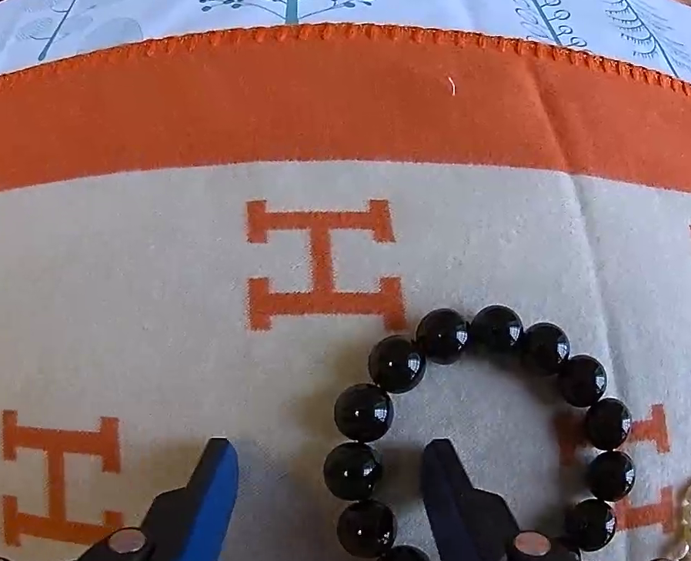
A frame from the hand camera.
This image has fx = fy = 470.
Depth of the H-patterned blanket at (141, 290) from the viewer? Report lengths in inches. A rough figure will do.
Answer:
~5 in.
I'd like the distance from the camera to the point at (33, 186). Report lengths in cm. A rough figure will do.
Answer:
~14 cm.
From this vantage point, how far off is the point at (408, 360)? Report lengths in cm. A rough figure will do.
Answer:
~12 cm.
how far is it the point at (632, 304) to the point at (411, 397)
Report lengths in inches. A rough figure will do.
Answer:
~3 in.
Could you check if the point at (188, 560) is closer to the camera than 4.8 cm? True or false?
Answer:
False.
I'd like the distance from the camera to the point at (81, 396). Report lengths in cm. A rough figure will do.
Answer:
~12 cm.
